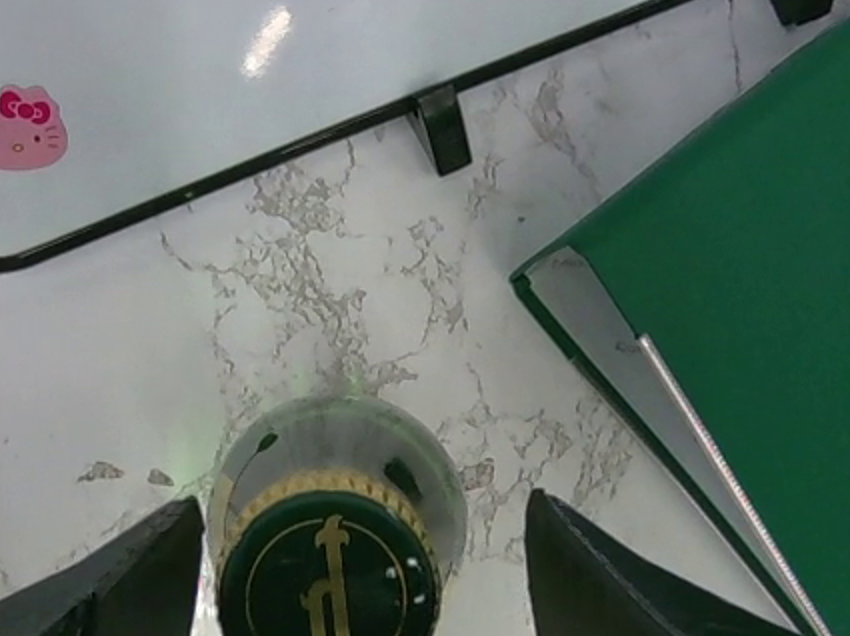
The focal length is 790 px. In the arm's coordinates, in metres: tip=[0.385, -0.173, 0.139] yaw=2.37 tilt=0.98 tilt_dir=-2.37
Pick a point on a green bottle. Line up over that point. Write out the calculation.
Green bottle: pixel (329, 607)
Spot straight below the gripper: (360, 519)
Gap right in the image: about -0.006 m
Gap up in the image: about -0.008 m
Image right, in the arm's axes = (cos(yaw), sin(yaw)) = (cos(2.37), sin(2.37)) = (-0.717, 0.697)
Image up, in the arm's axes = (-sin(yaw), cos(yaw)) = (-0.697, -0.717)
Move = gap right * image right + gap up * image up = -0.006 * (-0.717, 0.697) + (-0.008) * (-0.697, -0.717) = (0.010, 0.002) m
New position = tip + move = (0.385, -0.173) + (0.010, 0.002) = (0.395, -0.171) m
Length of the move = sqrt(0.010^2 + 0.002^2) = 0.010 m
Lined up before moving (within 0.02 m)? 0.010 < 0.02, so yes
